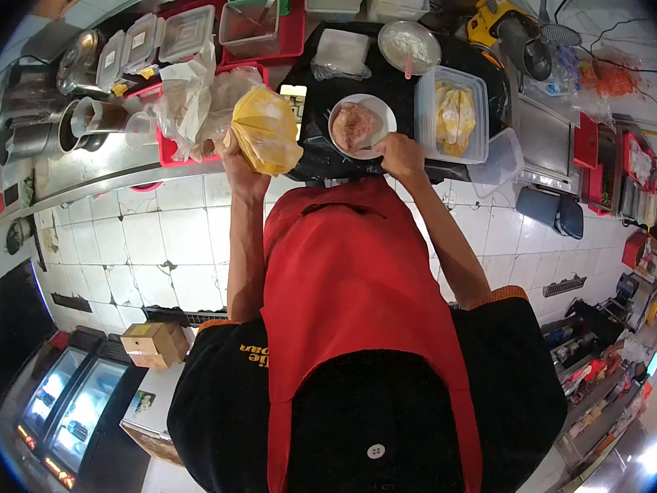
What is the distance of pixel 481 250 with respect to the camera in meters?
1.75

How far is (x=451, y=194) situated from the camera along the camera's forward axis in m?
1.55

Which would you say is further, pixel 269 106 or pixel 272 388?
pixel 269 106

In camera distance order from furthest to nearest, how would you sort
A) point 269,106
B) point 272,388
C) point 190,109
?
point 190,109 → point 269,106 → point 272,388

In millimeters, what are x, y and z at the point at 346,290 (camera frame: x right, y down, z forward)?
(20, 49, 281)

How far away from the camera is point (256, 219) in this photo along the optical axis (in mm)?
431

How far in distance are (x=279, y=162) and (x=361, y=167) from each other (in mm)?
299

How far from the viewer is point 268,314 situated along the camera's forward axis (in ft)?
0.98

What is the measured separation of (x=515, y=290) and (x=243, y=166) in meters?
0.49

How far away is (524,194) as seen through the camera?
1.56 m

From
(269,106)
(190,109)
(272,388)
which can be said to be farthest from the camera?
(190,109)

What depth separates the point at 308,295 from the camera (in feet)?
0.95

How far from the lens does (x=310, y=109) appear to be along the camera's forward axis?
0.58 m

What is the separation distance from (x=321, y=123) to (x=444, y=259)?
1.456ft

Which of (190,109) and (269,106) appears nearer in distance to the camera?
(269,106)

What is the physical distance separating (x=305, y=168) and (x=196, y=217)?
47.14 inches

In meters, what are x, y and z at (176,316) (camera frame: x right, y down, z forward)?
(-1.238, 0.557, 1.731)

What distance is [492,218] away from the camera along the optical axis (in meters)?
1.63

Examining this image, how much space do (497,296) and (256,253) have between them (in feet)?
1.37

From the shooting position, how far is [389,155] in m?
0.47

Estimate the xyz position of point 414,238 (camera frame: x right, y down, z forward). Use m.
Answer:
(0.152, -0.015, 0.430)

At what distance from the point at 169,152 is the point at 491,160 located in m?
0.92
